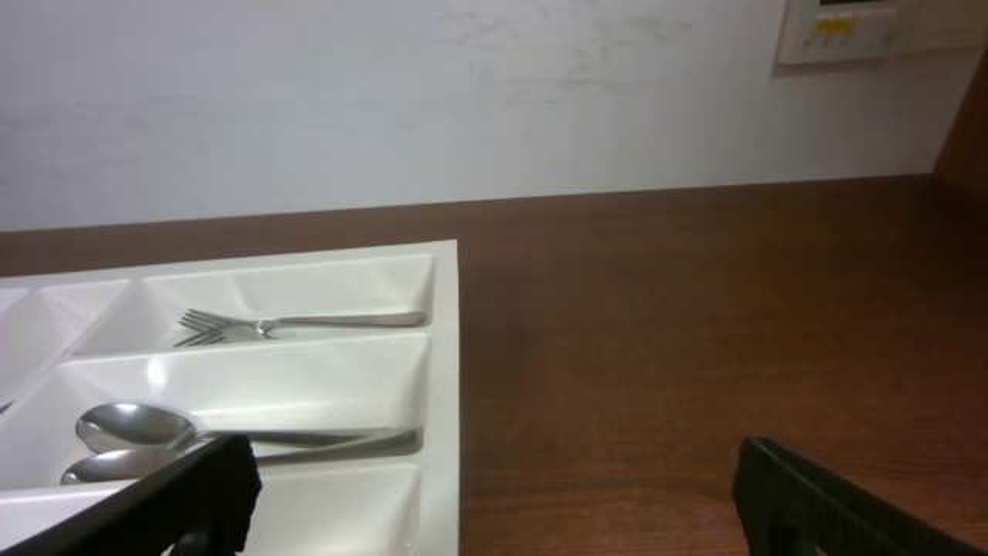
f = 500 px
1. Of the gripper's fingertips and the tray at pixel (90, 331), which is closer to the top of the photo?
The tray at pixel (90, 331) is nearer the top of the photo than the gripper's fingertips.
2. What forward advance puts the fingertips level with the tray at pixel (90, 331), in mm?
Approx. 234 mm.
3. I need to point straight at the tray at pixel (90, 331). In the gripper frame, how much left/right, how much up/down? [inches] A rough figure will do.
Move the gripper 11 in left and 4 in down.
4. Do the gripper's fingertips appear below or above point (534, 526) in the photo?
The gripper's fingertips appear above point (534, 526) in the photo.
